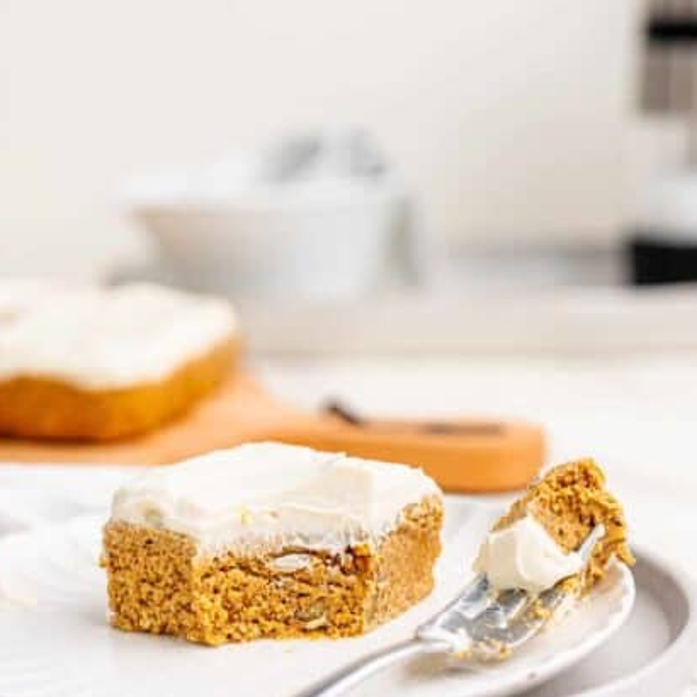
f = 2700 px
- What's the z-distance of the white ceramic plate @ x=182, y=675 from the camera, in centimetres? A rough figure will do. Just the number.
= 61
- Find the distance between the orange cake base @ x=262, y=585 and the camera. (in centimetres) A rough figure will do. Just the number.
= 64
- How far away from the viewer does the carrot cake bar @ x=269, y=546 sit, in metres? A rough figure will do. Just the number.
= 0.65
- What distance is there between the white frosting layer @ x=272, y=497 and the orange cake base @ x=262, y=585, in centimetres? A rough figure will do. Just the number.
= 2
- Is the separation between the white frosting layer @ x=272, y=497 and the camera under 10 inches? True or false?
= false
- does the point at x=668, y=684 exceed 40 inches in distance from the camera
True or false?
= false
